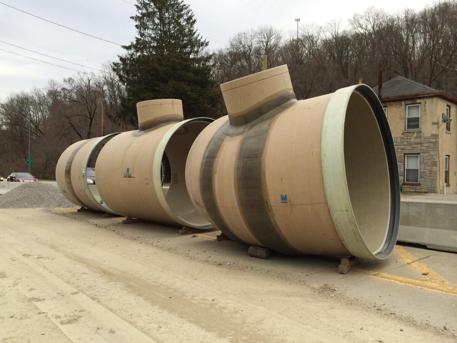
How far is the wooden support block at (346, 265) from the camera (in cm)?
642.2
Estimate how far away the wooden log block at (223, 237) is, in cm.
925.0
